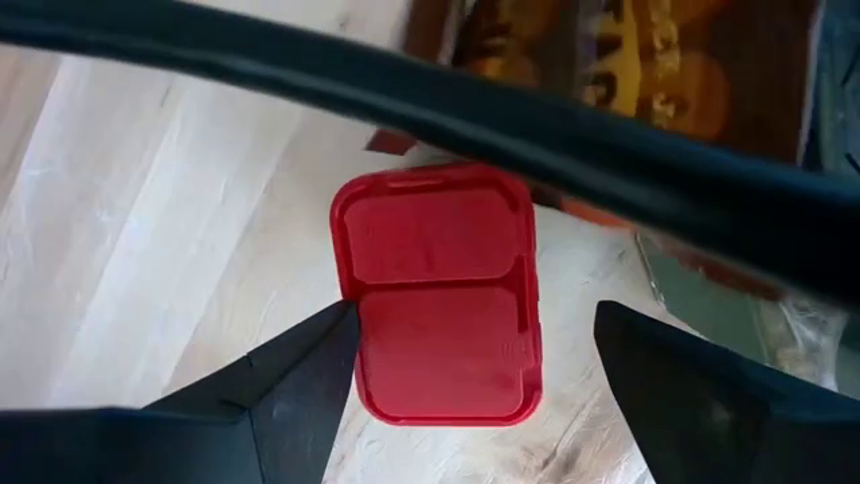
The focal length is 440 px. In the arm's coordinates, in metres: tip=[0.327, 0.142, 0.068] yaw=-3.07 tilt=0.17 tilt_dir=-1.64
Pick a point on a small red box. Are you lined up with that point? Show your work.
Small red box: pixel (442, 312)
Where the gripper would land: (479, 317)
Offset right in the picture ≈ -0.009 m
Offset up in the picture ≈ 0.002 m
Picture right, in the arm's axes = (cos(yaw), sin(yaw)) = (cos(-3.07), sin(-3.07)) = (-0.997, -0.072)
Picture up, in the arm's axes = (-sin(yaw), cos(yaw)) = (0.072, -0.997)
Move = offset right × picture right + offset up × picture up = -0.009 × (-0.997, -0.072) + 0.002 × (0.072, -0.997) = (0.009, -0.001) m
Goal = tip + move = (0.327, 0.142) + (0.009, -0.001) = (0.336, 0.141) m
Length of the move = √(0.009² + (-0.001)²) = 0.009 m
Lined up (within 0.02 m)? 0.009 < 0.02, so yes
